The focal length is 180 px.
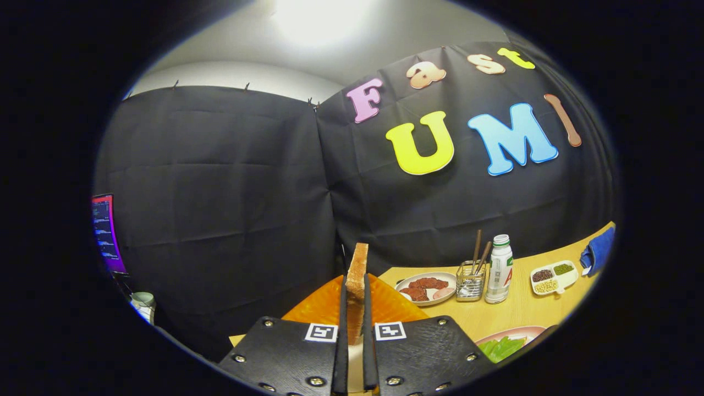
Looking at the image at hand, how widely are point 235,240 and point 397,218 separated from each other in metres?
0.773

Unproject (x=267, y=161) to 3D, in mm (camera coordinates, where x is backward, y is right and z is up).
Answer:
(-847, -476, 267)

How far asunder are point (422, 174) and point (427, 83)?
61.2 cm

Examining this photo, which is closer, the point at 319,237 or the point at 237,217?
the point at 237,217

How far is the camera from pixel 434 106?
0.716m

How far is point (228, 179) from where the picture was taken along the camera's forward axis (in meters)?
0.665

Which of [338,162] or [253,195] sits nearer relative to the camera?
[253,195]

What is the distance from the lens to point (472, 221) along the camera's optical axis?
2.097 feet

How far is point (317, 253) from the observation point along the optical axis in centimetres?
95.0

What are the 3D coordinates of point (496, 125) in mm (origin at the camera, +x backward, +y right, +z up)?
(-521, 600, 396)

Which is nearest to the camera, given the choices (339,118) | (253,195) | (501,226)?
(501,226)

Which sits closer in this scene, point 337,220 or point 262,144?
point 262,144

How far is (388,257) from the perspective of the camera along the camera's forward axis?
917 mm

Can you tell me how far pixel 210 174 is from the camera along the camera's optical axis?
59.4 centimetres

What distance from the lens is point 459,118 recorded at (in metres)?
0.640

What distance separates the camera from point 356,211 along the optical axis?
104.5 cm

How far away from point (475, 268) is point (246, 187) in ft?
3.168

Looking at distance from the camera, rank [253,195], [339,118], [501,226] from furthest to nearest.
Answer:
[339,118], [253,195], [501,226]

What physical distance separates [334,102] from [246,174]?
35.09 inches

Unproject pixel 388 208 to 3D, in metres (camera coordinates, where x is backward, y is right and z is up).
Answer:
(-0.913, 0.160, -0.020)

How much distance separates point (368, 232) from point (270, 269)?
568 millimetres

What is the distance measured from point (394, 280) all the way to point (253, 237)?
0.645 meters

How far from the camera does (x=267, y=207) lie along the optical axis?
0.798 m
